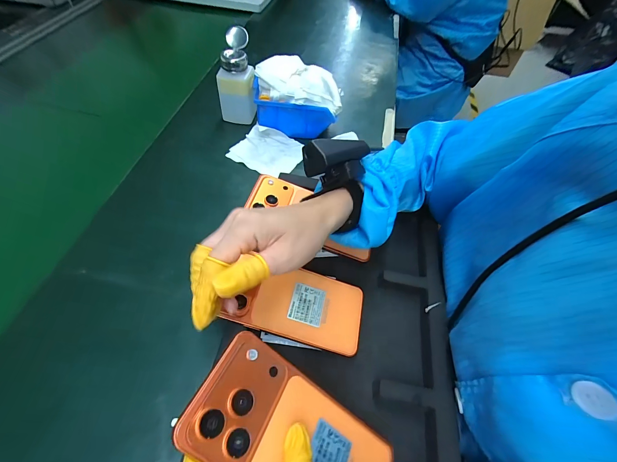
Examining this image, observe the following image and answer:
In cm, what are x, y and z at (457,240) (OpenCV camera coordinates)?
(15.3, 1.0, 29.7)

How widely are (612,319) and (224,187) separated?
397mm

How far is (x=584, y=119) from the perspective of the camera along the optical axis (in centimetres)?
18.8

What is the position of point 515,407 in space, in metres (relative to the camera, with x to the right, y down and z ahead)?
(0.135, 0.115, 0.188)

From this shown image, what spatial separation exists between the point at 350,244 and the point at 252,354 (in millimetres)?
146

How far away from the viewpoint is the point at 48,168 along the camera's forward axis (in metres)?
0.48

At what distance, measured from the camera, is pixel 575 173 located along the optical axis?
0.20m

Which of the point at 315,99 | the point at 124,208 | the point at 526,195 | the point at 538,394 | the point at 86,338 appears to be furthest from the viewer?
the point at 315,99

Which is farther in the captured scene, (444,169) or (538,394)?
(444,169)

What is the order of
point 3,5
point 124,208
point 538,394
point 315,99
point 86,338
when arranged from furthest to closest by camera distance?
point 3,5
point 315,99
point 124,208
point 86,338
point 538,394

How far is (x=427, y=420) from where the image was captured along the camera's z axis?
10.48 inches

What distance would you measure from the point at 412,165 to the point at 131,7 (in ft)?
3.00

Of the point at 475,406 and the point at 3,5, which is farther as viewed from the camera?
the point at 3,5

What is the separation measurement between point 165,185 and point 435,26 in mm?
880

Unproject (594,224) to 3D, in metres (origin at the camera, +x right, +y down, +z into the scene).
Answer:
(0.183, -0.004, 0.186)

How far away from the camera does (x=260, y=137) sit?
472mm

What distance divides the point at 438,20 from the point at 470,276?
0.85m

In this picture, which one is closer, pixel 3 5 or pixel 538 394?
pixel 538 394

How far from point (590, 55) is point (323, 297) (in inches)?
81.74

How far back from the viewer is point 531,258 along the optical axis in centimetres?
21.3

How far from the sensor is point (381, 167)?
0.32m

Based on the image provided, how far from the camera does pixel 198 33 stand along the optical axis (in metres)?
0.83

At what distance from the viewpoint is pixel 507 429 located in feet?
0.63
